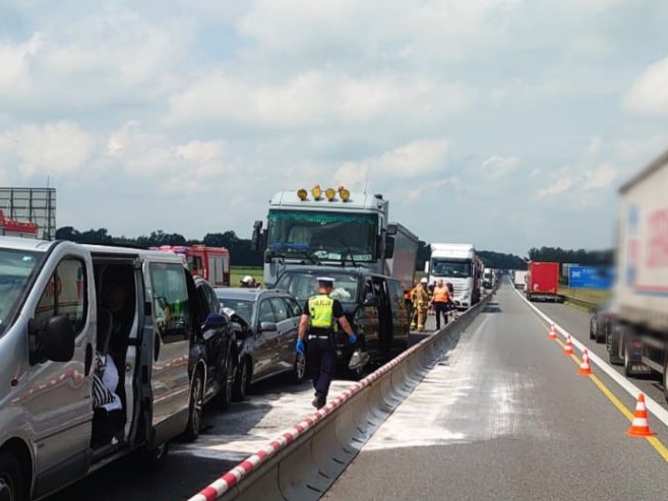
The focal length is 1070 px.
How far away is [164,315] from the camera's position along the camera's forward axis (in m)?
9.43

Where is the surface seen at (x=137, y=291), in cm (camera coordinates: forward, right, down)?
(861, -157, 33)

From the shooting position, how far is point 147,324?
338 inches

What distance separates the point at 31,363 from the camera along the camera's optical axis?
6357 millimetres

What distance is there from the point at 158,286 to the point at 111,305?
62 centimetres

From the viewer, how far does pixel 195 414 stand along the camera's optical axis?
35.7ft

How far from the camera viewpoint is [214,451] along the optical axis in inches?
403

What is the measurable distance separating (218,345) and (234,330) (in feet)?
3.88

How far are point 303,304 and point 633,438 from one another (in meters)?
8.45

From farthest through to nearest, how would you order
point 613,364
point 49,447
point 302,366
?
point 613,364 > point 302,366 > point 49,447

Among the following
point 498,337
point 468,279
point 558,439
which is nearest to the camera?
point 558,439

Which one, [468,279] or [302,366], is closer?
[302,366]

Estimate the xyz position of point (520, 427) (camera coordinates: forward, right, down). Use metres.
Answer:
(12.27, 2.16, 2.05)

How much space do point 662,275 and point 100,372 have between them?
442 cm

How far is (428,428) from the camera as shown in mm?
12134

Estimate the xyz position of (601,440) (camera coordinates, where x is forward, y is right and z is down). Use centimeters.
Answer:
(1129, 286, 204)

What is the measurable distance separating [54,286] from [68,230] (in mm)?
17917

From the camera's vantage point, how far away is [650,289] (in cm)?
552

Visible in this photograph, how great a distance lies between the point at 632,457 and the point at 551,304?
66581 mm

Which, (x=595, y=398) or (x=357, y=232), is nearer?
(x=595, y=398)

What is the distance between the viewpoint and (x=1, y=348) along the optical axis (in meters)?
6.09

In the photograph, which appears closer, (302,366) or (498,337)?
(302,366)

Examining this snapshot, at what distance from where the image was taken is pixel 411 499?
26.8ft
